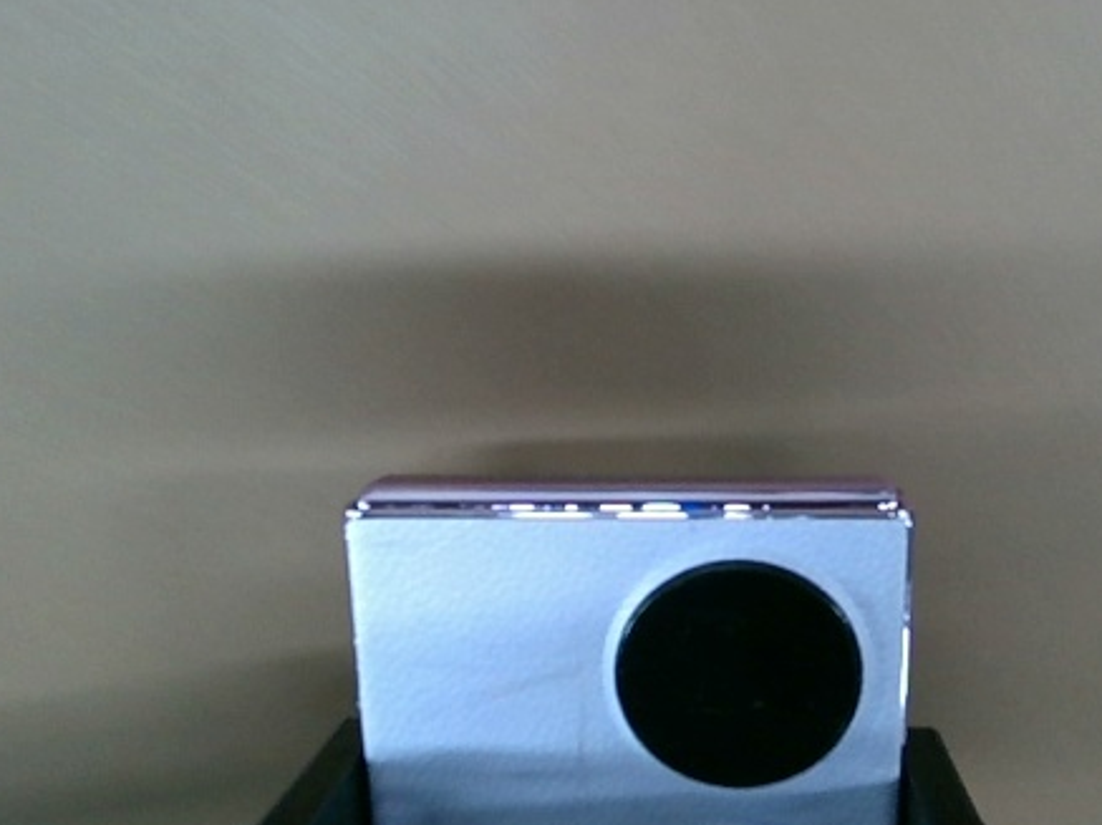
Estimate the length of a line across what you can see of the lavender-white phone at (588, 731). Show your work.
Physical size ≈ 7.2 cm
Opposite edges: (364, 731), (904, 731)
Size in pixels = 904 - 364 = 540 px
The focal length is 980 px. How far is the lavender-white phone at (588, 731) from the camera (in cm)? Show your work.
Depth = focal length × physical size / size in pixels = 980 × 7.2 / 540 = 13.1 cm
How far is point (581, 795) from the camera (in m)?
0.13
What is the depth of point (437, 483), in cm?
13.6
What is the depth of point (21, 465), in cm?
16.7
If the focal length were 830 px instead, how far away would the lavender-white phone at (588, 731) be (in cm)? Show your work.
Depth = focal length × physical size / size in pixels = 830 × 7.2 / 540 = 11.1 cm
